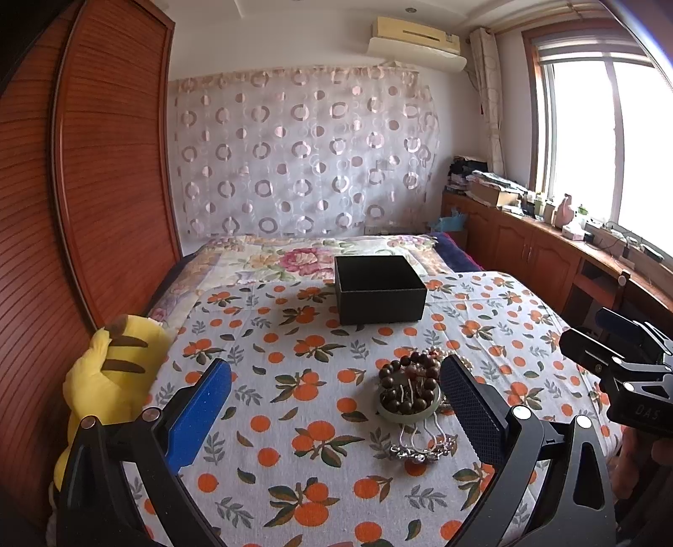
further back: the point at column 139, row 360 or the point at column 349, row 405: The point at column 139, row 360.
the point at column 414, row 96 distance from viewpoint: 67.4 inches.
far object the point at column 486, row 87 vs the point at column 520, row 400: The point at column 486, row 87.
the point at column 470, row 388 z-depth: 3.1 inches.
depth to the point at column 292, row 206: 81.9 inches.
